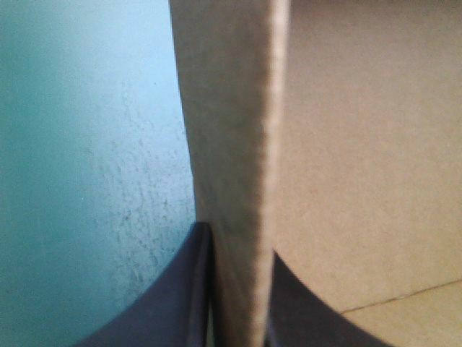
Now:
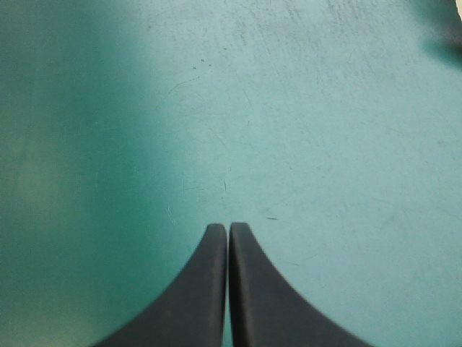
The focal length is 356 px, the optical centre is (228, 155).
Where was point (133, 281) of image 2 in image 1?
out of view
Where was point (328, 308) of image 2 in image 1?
out of view
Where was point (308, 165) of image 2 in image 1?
out of view
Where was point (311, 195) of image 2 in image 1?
out of view
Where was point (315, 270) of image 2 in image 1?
out of view
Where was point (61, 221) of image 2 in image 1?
out of view
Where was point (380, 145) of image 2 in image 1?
out of view
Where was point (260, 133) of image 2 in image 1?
out of view
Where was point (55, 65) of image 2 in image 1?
out of view
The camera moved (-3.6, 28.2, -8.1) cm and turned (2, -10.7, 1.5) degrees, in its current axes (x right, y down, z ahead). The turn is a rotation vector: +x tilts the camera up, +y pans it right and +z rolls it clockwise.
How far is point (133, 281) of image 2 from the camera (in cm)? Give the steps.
In image 1: out of view, so can't triangulate
Estimated depth ~ 28.5 cm
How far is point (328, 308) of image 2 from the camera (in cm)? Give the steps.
In image 1: out of view, so can't triangulate
Estimated depth ~ 27.9 cm
